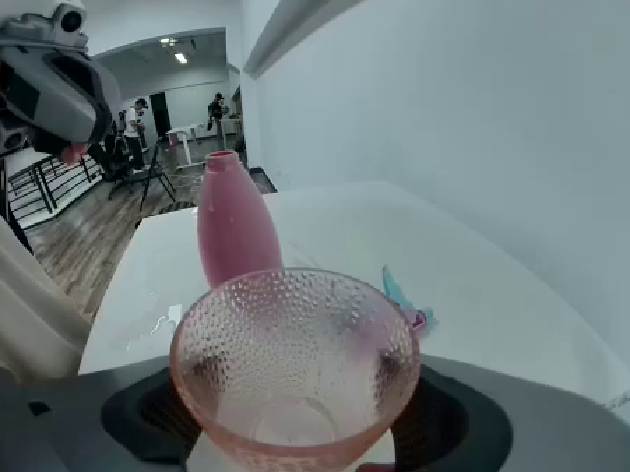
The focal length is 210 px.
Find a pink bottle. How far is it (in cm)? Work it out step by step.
Pixel: (235, 226)
Endpoints: (197, 224), (264, 204)
Apparent span = √((264 - 197)² + (224 - 204)²) = 70 px
Physical span ≈ 6.3 cm
Distance from the camera = focal length × physical span / apparent span = 210 × 6.3 / 70 = 18.9 cm
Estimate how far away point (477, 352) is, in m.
0.170
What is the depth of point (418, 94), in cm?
41.5
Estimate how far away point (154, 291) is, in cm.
25.3
